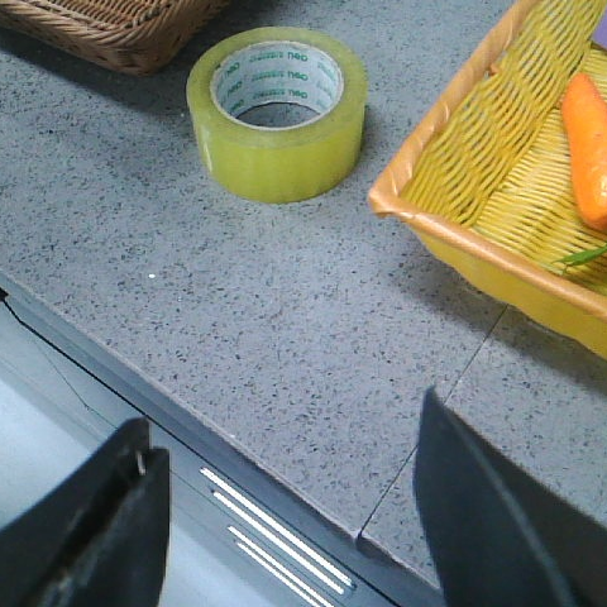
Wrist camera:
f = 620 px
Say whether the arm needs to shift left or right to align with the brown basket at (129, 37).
Left

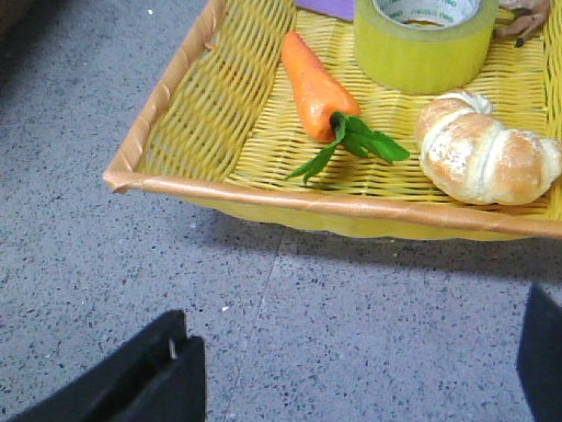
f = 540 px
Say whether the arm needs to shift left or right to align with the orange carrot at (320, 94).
Left

